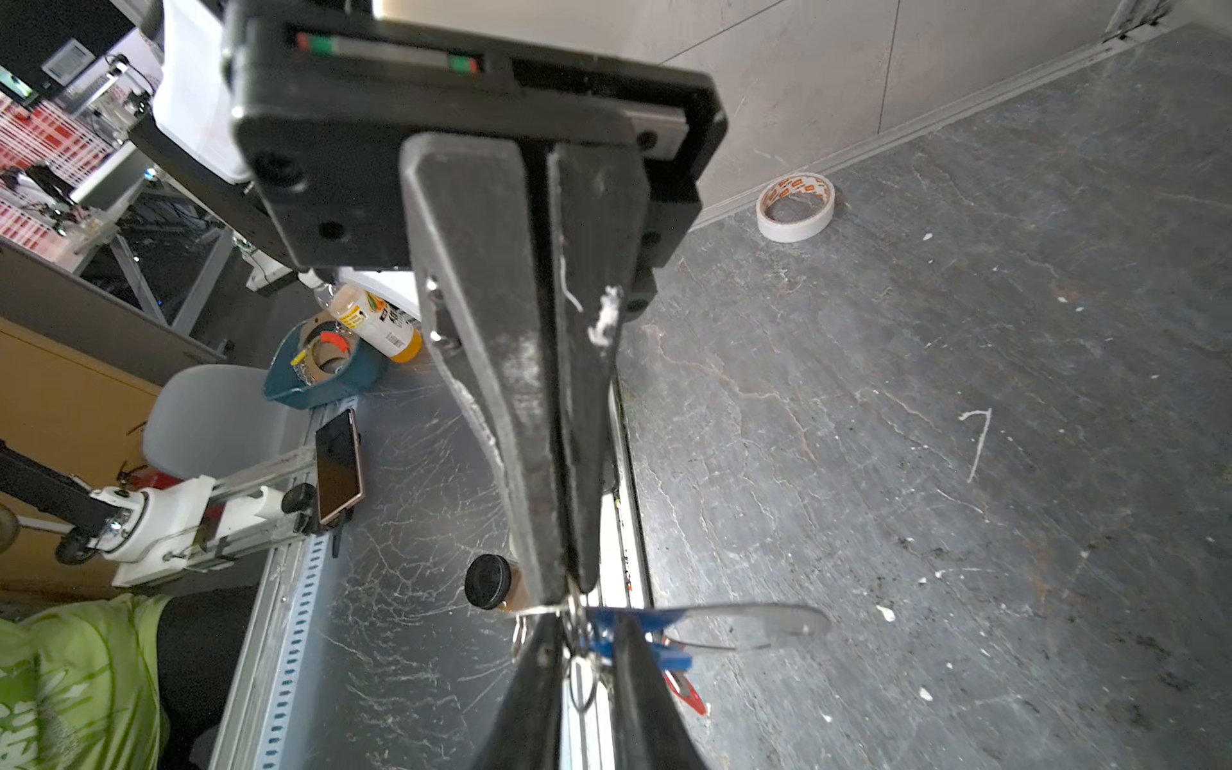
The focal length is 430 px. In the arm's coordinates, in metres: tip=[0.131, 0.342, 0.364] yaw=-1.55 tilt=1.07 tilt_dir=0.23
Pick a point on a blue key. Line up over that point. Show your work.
Blue key: at (647, 618)
Going straight down, the gripper lands at: (583, 632)
Offset right in the image ≈ 0.015 m
Offset up in the image ≈ 0.002 m
Image right, in the arm's axes = (cos(yaw), sin(yaw)) = (cos(-1.55), sin(-1.55)) = (0.021, -1.000)
Image up, in the arm's axes = (-sin(yaw), cos(yaw)) = (1.000, 0.021)
Move = offset right × image right + offset up × image up = 0.015 × (0.021, -1.000) + 0.002 × (1.000, 0.021) = (0.002, -0.015) m
Target = tip + move = (0.131, 0.342) + (0.002, -0.015) = (0.133, 0.327) m
Length of the move = √(0.002² + (-0.015)²) = 0.015 m
Lined up before the move (within 0.02 m)? 0.015 < 0.02, so yes
